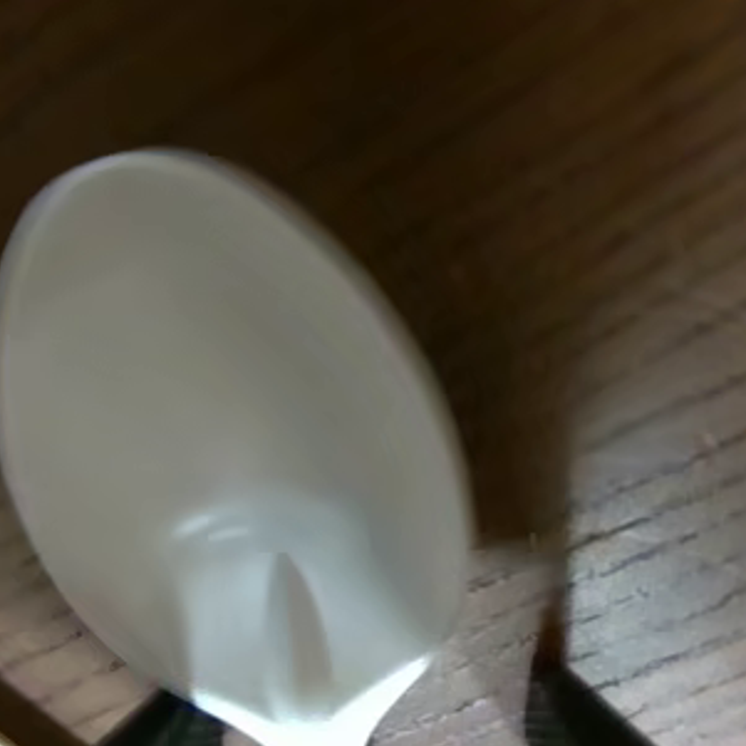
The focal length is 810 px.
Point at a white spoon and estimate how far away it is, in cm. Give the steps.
Position in the image: (231, 457)
Opposite edges: (20, 226), (426, 665)
Size in pixels = sqrt((426 - 20)^2 + (665 - 226)^2) = 598 px
Physical size ≈ 5.5 cm
Distance from the camera = focal length * physical size / size in pixels = 810 * 5.5 / 598 = 7.4 cm
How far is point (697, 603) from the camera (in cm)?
8.7
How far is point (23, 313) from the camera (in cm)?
6.8
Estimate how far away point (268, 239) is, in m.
0.06
